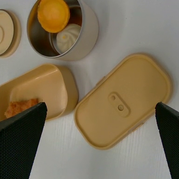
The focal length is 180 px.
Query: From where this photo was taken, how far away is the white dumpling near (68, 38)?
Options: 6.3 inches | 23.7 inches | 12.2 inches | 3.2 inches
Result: 12.2 inches
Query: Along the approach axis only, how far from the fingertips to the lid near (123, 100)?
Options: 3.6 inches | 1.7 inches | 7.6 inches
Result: 3.6 inches
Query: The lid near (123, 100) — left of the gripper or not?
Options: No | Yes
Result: No
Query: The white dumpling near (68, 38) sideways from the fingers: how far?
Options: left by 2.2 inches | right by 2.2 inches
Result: left by 2.2 inches
